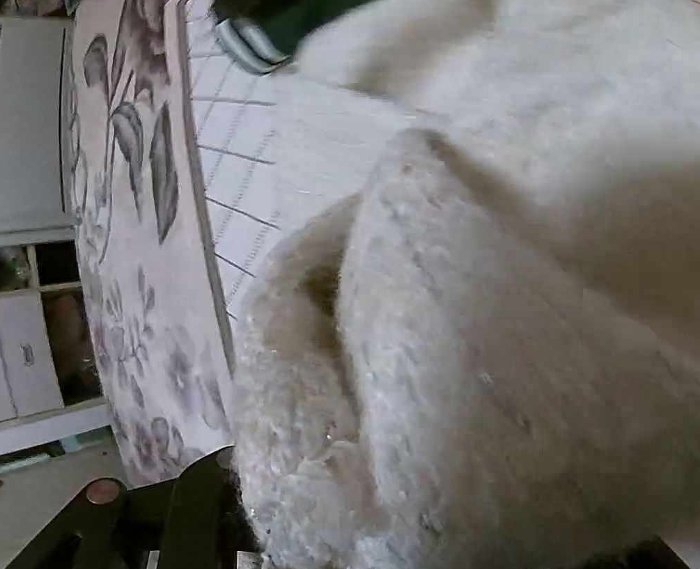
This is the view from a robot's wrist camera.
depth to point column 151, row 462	76 cm
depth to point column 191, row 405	61 cm
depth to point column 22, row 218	118 cm
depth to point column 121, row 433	84 cm
